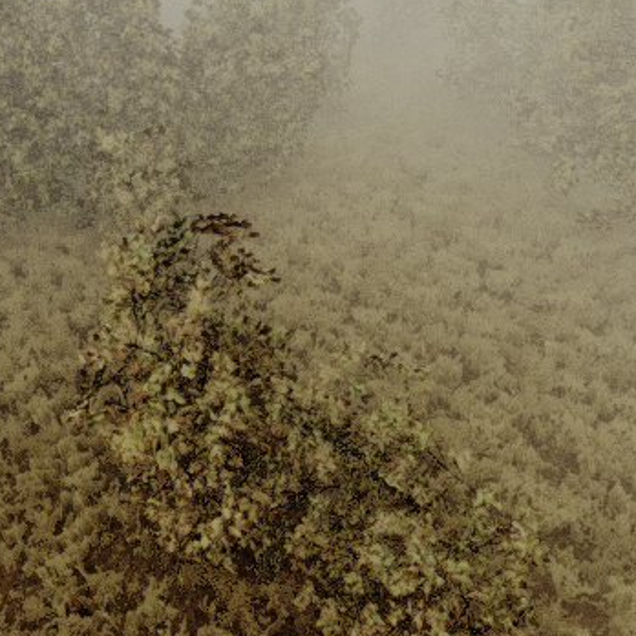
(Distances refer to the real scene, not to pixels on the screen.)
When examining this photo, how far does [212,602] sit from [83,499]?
87.3 inches

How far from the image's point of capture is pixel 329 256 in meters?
11.9

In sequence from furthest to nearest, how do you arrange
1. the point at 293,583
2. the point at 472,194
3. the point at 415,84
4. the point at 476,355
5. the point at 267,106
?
the point at 415,84
the point at 472,194
the point at 267,106
the point at 476,355
the point at 293,583

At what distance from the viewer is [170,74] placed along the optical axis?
10.9 metres

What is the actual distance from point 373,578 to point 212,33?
1123 centimetres

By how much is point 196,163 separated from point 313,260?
12.0ft

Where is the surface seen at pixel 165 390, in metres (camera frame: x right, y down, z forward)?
(-1.18, 0.53, 4.42)

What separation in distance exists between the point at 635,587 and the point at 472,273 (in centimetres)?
635

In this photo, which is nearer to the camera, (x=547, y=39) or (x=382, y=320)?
(x=382, y=320)

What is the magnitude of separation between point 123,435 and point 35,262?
7.72m

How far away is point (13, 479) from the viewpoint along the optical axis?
7972mm

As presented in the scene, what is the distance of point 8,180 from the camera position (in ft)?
33.7

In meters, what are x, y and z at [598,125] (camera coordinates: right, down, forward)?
(4.93, -3.56, 11.22)

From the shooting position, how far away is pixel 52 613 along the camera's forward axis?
22.3 ft

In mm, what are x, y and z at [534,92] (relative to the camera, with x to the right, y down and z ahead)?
(5055, -5482, 14511)

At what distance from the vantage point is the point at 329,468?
5.48 m

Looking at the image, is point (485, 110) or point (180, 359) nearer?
point (180, 359)

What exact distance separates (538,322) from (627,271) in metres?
2.46

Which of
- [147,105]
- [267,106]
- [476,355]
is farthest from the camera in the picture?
[267,106]

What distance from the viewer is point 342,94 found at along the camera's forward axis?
1751 centimetres

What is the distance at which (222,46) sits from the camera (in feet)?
42.9

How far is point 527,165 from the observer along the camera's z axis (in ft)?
49.6
